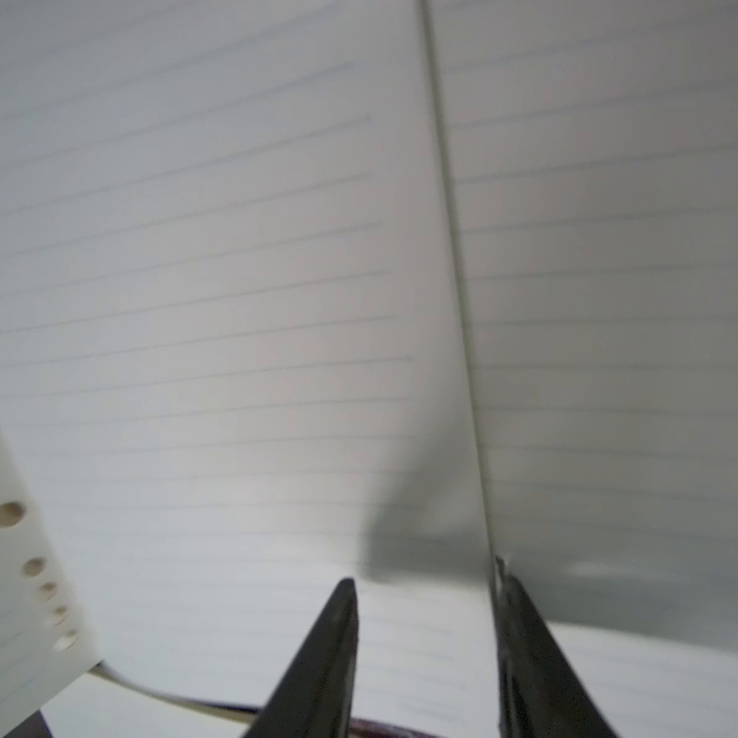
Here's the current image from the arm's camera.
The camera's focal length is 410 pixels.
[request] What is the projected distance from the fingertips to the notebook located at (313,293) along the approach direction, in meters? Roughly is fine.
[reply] 0.02 m.
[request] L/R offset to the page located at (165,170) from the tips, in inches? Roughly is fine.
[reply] Left 2 in.
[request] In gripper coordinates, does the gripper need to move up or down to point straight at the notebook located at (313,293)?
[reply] Up.
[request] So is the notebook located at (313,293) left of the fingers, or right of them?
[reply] Left.
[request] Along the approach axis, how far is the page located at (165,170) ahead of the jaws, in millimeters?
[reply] 28 mm.
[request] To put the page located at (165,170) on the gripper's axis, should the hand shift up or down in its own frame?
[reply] Up.
